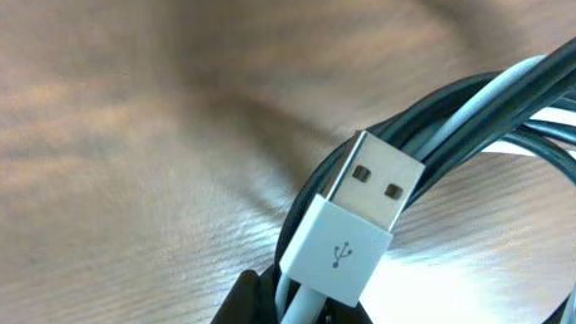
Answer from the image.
- Estimate the distance between the camera and the spot at (x=126, y=106).
[1] 7.1 centimeters
[2] 4.5 centimeters
[3] 11.2 centimeters
[4] 17.7 centimeters
- 4
- What's the range from the camera to the spot at (x=439, y=5)?
[1] 17.3 centimeters
[2] 10.9 centimeters
- 1
- I want to know how far the spot at (x=138, y=288) is from the camera.
[1] 29.6 centimeters
[2] 19.0 centimeters
- 2
- Distance of the spot at (x=258, y=83) from the lens?
[1] 154.4 centimeters
[2] 17.7 centimeters
[3] 36.4 centimeters
[4] 75.0 centimeters
- 2
- Work out how far the spot at (x=434, y=274) is from the camera's viewpoint.
[1] 34.1 centimeters
[2] 10.8 centimeters
[3] 6.0 centimeters
[4] 19.1 centimeters
- 4
- depth from camera for the spot at (x=260, y=40)
[1] 17.4 centimeters
[2] 8.8 centimeters
- 1
